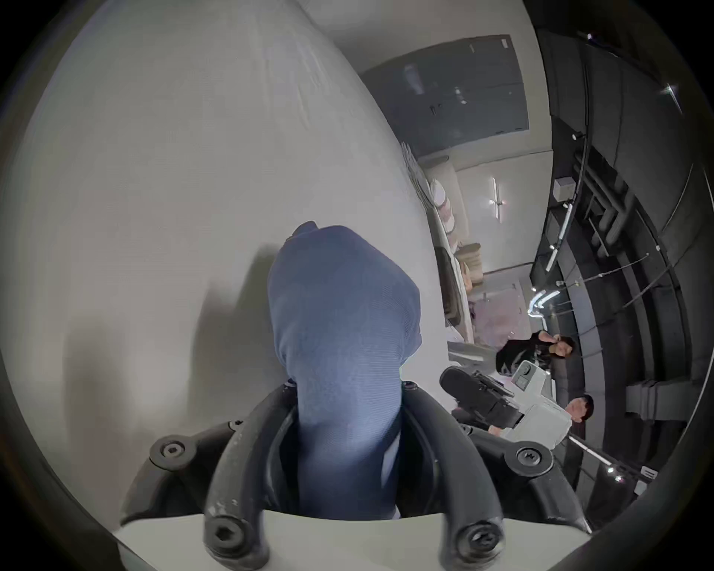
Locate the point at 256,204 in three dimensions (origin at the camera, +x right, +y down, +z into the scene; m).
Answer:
(-0.087, -0.070, 0.160)

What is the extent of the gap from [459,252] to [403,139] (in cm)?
284.9

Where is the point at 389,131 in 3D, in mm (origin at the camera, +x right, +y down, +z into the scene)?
(168, -806, 913)

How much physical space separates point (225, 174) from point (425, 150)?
3.218m

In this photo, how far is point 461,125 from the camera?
208.0 centimetres

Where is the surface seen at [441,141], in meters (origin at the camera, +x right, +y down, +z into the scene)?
(1.183, -2.013, 2.369)

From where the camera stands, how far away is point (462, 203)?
309.1 centimetres

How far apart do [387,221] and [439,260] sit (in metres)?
1.707

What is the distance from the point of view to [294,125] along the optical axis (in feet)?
0.731

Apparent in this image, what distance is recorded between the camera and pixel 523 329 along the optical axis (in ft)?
16.217

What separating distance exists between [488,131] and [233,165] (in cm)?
339.7

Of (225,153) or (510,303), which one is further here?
(510,303)

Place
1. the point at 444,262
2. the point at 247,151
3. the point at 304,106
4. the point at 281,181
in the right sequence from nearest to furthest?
the point at 247,151, the point at 281,181, the point at 304,106, the point at 444,262

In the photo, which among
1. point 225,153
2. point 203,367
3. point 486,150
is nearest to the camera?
point 203,367

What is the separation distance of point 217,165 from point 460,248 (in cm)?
497.2

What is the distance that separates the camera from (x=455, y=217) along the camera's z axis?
3321 mm

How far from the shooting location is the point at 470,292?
19.645 feet

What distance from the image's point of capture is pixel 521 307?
5.267 meters

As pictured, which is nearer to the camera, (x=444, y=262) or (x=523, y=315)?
(x=444, y=262)

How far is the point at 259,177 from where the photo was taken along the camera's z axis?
0.166 m

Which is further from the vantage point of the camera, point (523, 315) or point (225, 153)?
point (523, 315)

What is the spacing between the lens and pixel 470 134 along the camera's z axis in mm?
2157

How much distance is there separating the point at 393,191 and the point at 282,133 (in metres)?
0.449
